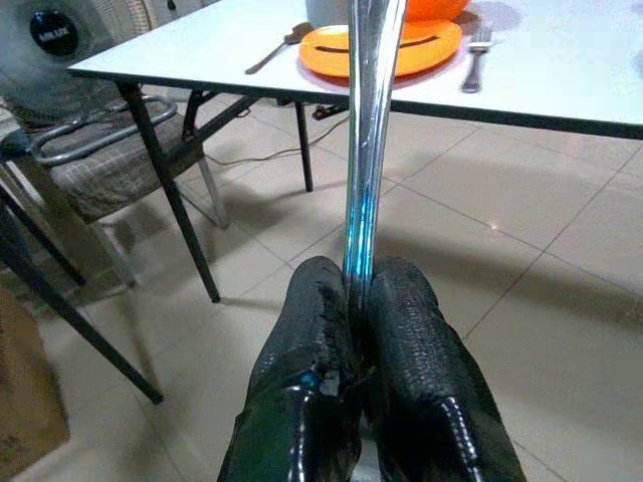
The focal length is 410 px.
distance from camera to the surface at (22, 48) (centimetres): 88
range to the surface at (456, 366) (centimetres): 6
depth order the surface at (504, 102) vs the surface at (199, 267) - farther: surface at (199, 267)
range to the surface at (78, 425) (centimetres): 90
